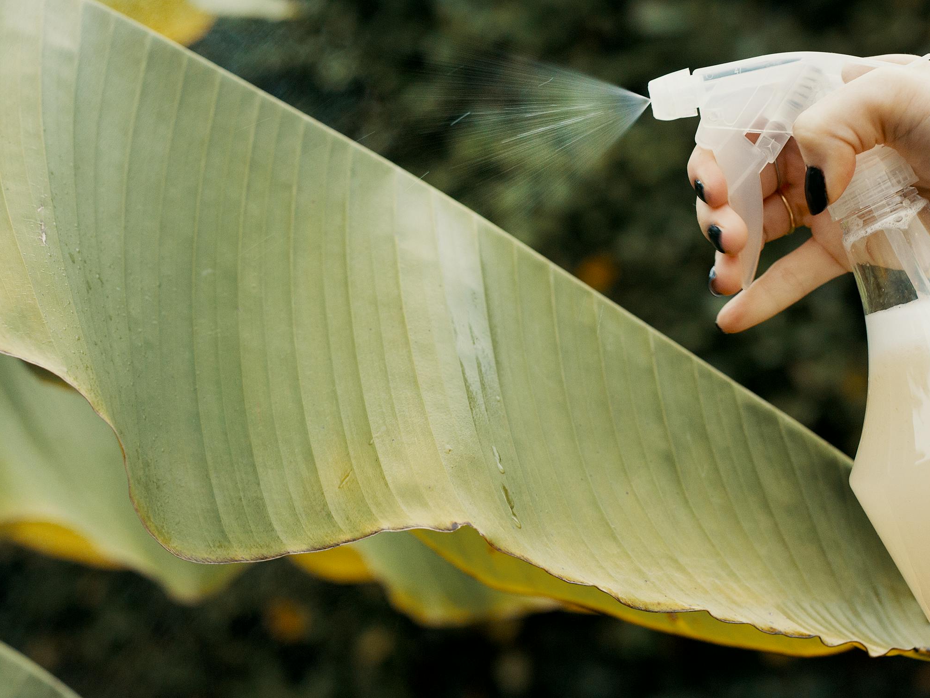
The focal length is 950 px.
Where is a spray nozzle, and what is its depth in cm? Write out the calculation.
Position in the image: (750, 113)
Endpoints: (744, 286), (797, 52)
Size in the image = √((797 - 744)² + (286 - 52)²) = 240 px
Real size ≈ 9.0 cm
Distance from the camera = focal length · real size / size in the image = 950 · 9.0 / 240 = 35.6 cm
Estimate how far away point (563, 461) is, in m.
0.361
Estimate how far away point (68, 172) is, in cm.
33.4
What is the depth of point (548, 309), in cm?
37.0
